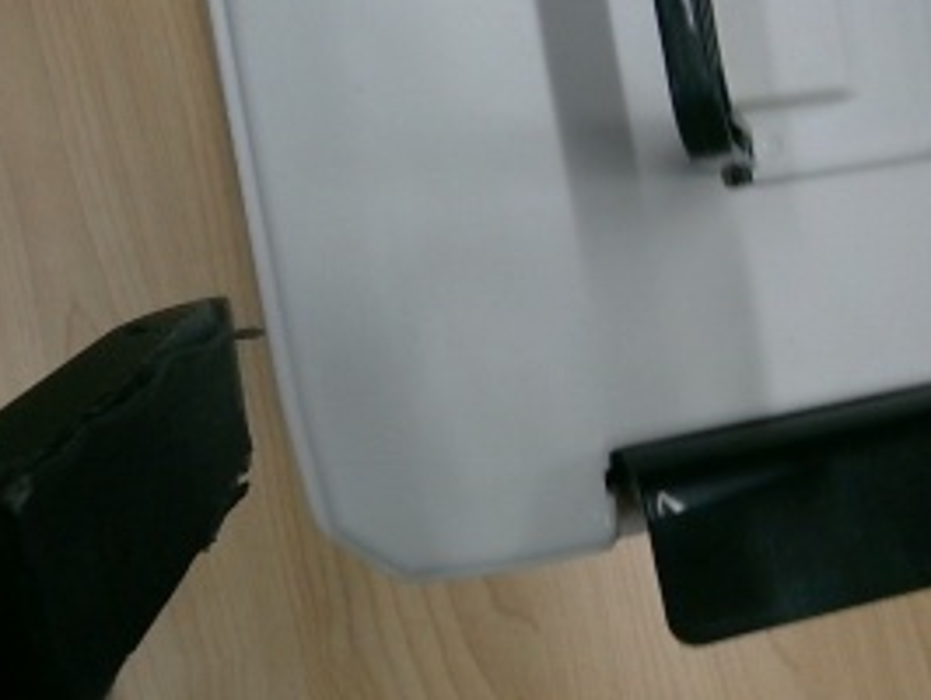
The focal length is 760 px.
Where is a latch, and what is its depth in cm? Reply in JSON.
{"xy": [831, 498], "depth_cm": 12.8}
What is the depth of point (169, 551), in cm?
7.3
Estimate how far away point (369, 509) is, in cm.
13.5
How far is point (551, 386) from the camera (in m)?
0.138
